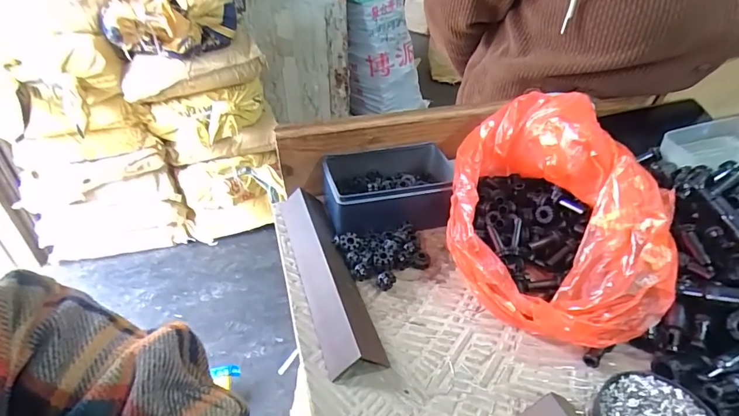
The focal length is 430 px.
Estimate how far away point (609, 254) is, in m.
0.340
